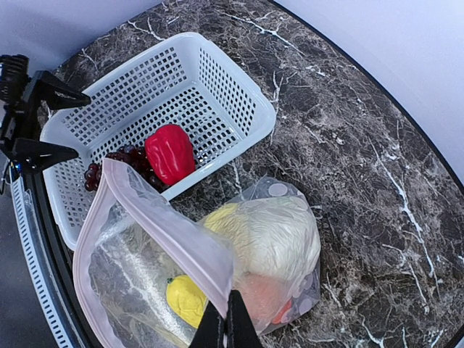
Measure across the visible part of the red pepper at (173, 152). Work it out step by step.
Real size ≈ 6.8 cm
Endpoints: (151, 164), (191, 143)
Size in the image = sqrt((191 - 151)^2 + (164 - 143)^2) = 45 px
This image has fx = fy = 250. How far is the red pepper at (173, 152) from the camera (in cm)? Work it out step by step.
Depth = focal length * real size / size in the image = 250 * 6.8 / 45 = 37.8 cm
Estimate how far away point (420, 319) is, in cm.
28.1
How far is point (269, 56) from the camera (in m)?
0.487
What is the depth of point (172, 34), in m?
0.552
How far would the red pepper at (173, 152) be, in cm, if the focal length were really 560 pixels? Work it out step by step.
Depth = focal length * real size / size in the image = 560 * 6.8 / 45 = 84.6 cm
